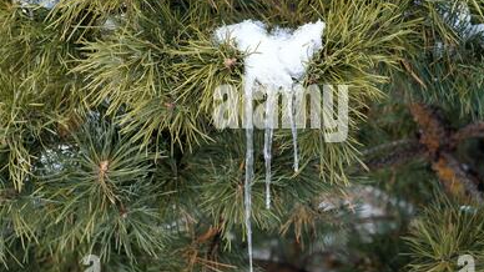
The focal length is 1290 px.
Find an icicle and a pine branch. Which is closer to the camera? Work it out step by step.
Icicle: at (248, 171), depth ~ 116.6 cm
Pine branch: at (443, 152), depth ~ 148.4 cm
Compare the depths: 116.6 < 148.4
Closer: icicle
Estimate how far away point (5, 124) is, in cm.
115.8
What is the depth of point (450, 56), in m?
1.209
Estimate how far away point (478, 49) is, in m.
1.208
